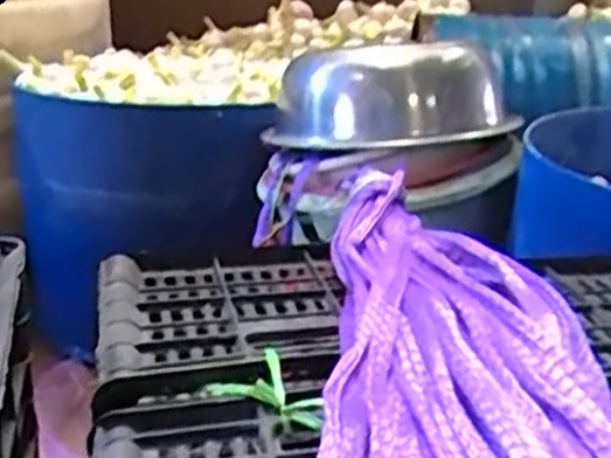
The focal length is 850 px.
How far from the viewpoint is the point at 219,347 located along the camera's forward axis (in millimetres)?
631

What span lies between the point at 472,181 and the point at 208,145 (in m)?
0.472

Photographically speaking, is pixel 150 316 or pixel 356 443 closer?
pixel 356 443

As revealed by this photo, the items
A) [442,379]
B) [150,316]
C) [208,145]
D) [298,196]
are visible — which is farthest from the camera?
[208,145]

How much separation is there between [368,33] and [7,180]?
3.912 feet

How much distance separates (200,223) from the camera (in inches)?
52.45

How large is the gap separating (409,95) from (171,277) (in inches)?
23.84

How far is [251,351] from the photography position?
611 millimetres

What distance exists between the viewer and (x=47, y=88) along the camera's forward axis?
4.874ft

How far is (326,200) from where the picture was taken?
1.184 metres

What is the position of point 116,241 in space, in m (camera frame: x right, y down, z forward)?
(-0.306, 0.020, 1.393)

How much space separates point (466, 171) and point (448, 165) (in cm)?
3.4

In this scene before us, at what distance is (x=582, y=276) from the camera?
2.542ft

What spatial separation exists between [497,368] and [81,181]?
104.3 centimetres

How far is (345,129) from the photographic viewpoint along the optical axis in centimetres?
125.6

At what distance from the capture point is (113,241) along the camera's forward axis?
1394 mm

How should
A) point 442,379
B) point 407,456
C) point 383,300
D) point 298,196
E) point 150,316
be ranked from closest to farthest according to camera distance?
1. point 407,456
2. point 442,379
3. point 383,300
4. point 150,316
5. point 298,196

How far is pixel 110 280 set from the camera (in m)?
0.741

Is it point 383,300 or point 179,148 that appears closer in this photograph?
point 383,300

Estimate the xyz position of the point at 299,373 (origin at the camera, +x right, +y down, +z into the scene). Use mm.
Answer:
(-4, 102, 601)

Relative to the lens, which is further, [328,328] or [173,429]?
[328,328]

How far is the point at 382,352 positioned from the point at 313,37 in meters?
2.046

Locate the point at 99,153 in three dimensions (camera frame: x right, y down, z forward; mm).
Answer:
(-339, -124, 1422)
